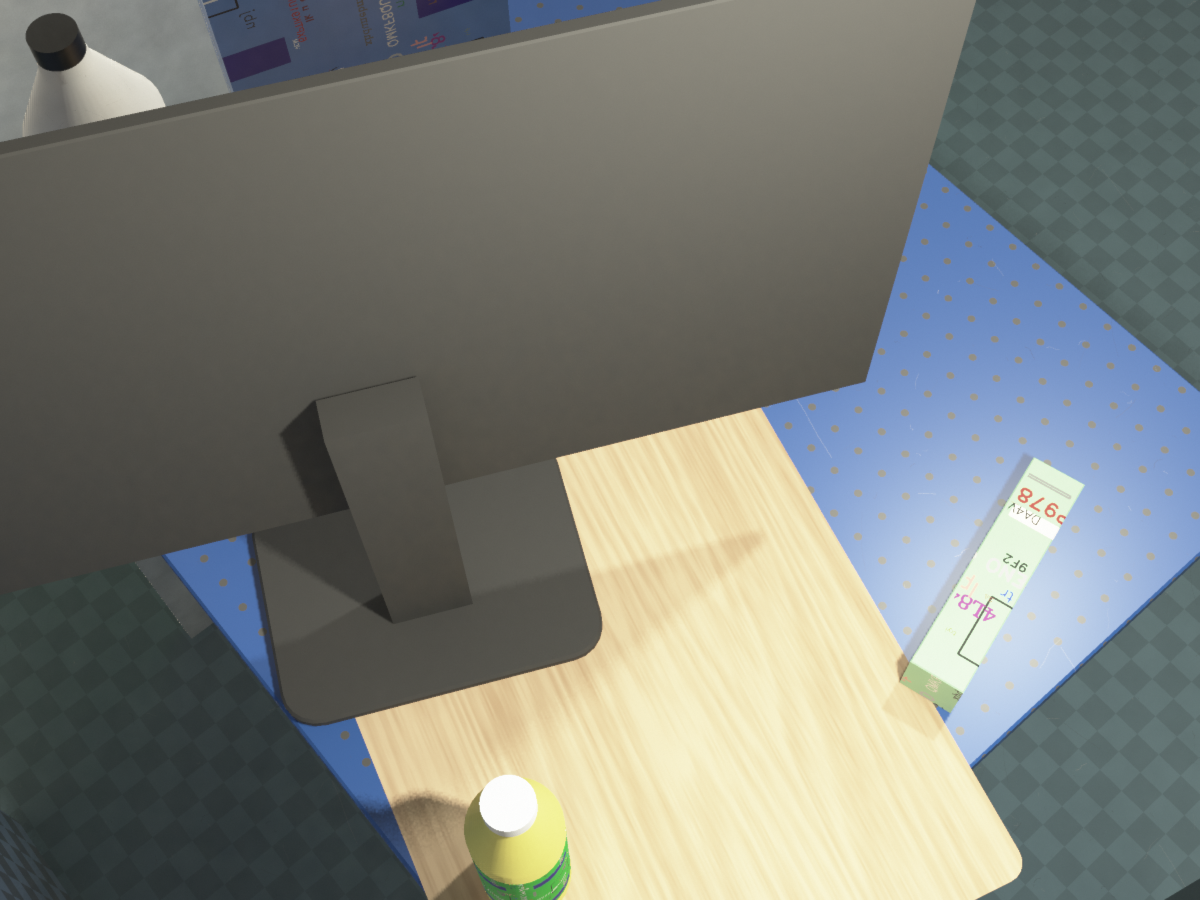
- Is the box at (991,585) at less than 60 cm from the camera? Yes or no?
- no
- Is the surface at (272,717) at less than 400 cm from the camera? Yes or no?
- yes
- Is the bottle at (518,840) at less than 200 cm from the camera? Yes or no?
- yes
